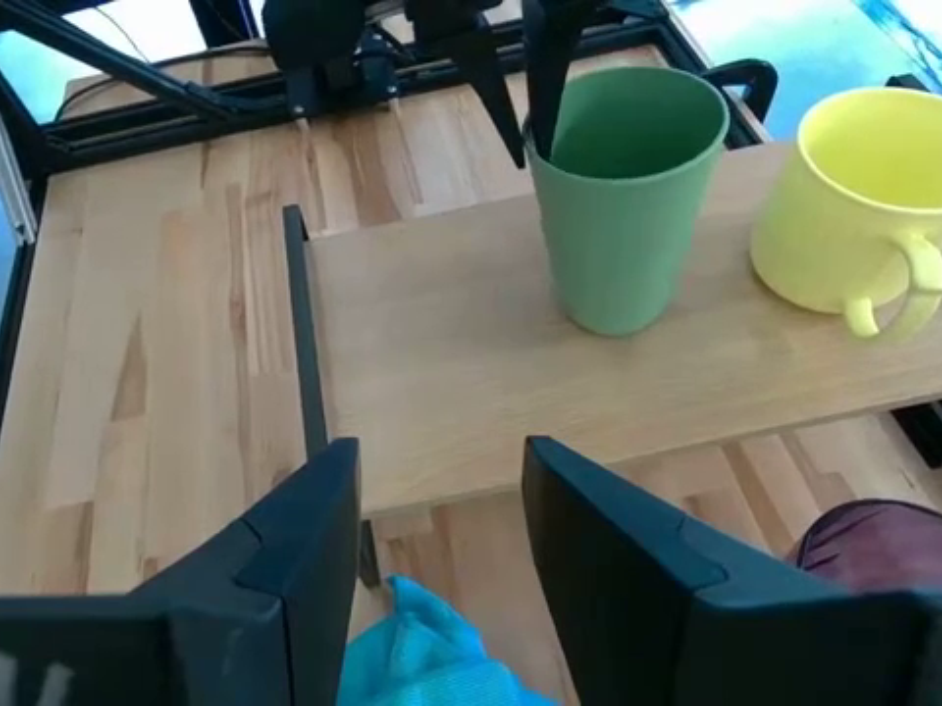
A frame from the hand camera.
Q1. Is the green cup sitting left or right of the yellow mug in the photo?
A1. Left.

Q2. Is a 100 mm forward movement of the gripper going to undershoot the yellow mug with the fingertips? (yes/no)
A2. Yes.

